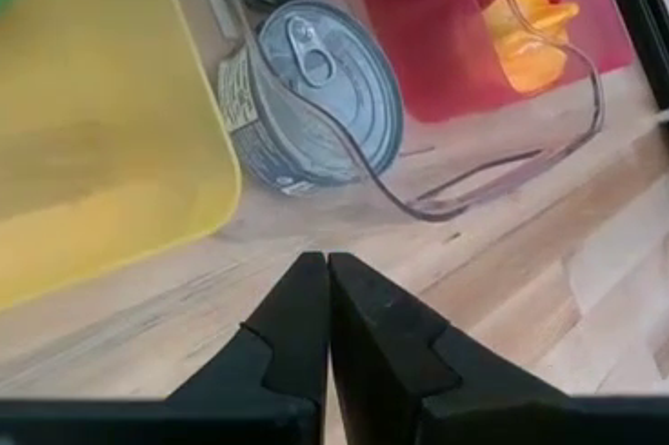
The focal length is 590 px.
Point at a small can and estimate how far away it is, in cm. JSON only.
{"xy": [324, 59], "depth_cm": 26.8}
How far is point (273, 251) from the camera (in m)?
0.265
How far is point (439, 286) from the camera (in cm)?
32.7
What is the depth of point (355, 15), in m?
0.341
